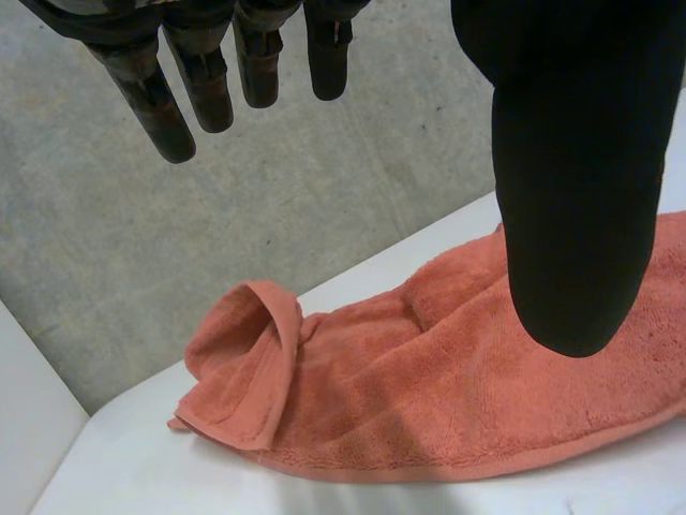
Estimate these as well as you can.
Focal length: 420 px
Depth-wise, of pixel (519, 497) and pixel (331, 147), the nearer is pixel (519, 497).
The camera depth at pixel (48, 499) is 43.5 centimeters.
distance from pixel (161, 239) to pixel (306, 85) is roughly 31.5 centimeters
The distance from the camera to pixel (306, 85) is 62.9 centimeters.
A straight line from pixel (519, 497) to pixel (48, 499) would be 47.5 centimeters long.
In camera coordinates, pixel (374, 399) has a depth of 30.5 centimeters.
From where the picture was taken, pixel (123, 126) is about 58.2 centimeters away.
